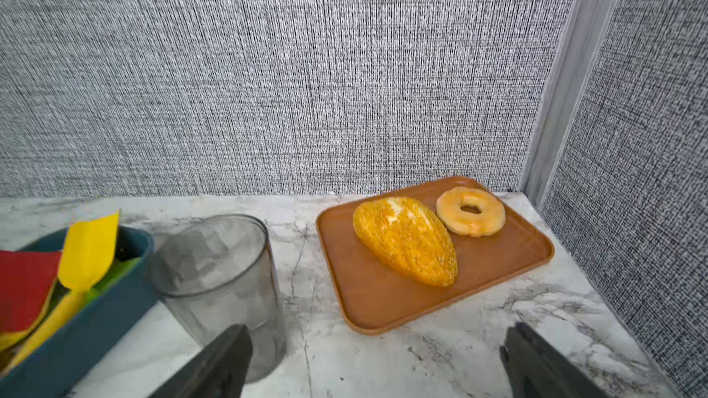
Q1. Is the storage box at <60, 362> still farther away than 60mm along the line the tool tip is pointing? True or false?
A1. true

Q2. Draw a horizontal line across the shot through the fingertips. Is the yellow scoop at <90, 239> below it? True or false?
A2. false

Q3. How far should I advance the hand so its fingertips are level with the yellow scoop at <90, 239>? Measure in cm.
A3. about 20.6cm

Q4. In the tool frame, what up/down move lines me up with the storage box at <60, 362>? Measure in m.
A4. down 0.151m

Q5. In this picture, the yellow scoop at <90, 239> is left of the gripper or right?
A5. left

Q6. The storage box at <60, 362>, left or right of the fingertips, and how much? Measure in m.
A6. left 0.284m

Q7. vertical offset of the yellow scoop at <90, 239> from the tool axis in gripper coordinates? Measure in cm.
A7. down 11.5cm

